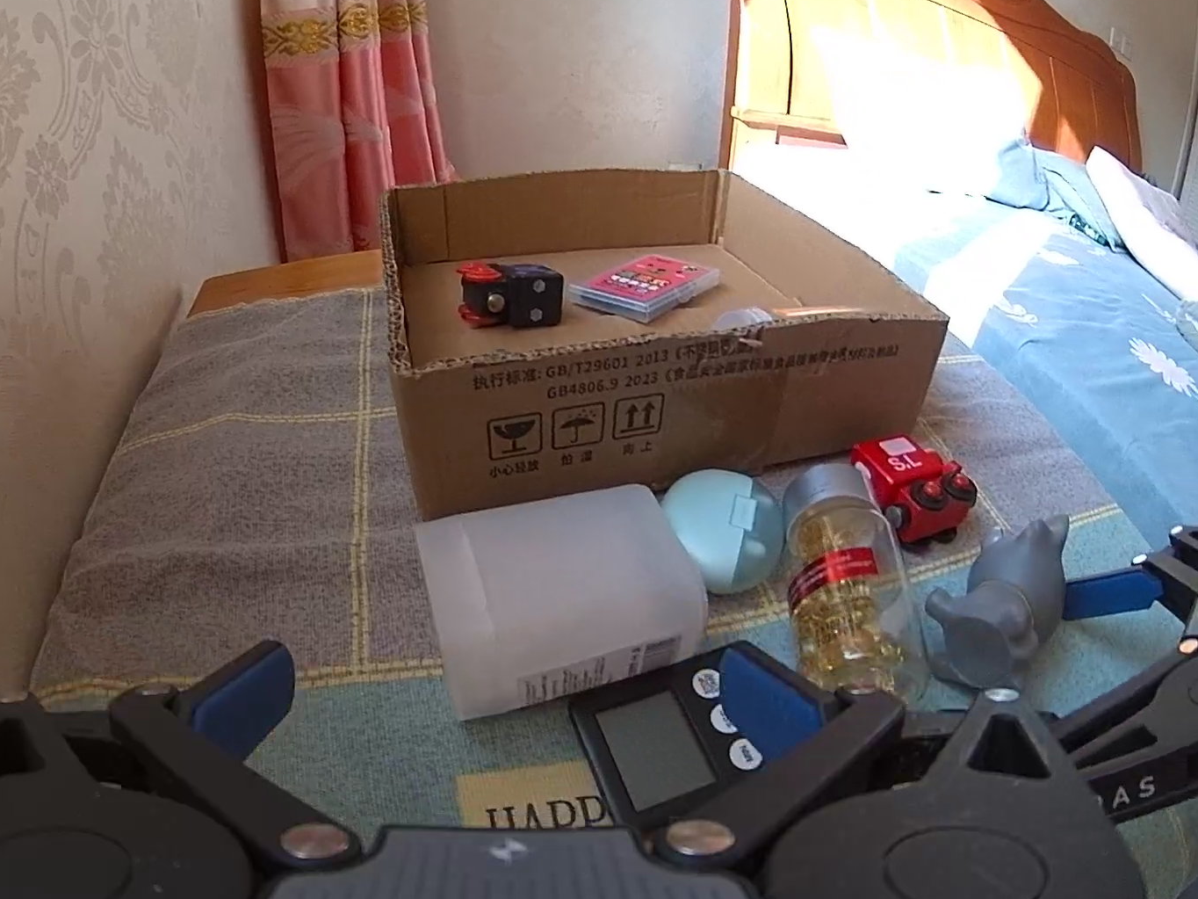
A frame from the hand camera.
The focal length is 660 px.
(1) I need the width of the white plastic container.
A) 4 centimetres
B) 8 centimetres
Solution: B
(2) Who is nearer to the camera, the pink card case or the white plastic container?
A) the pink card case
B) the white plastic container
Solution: B
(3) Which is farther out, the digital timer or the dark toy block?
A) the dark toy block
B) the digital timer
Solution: A
